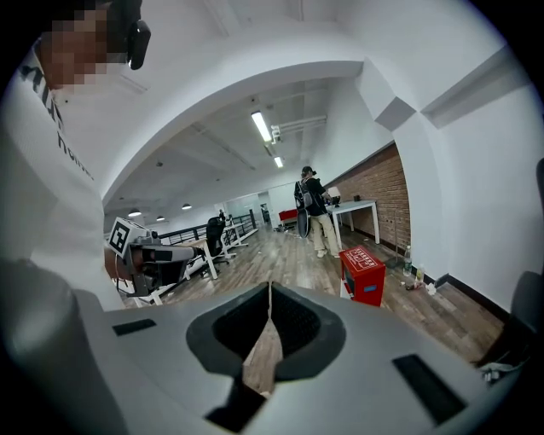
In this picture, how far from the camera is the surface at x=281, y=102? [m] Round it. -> Approx. 2.3m.
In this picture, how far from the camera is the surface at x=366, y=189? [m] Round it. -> Approx. 2.0m.
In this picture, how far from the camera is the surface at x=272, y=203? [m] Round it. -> Approx. 5.6m.
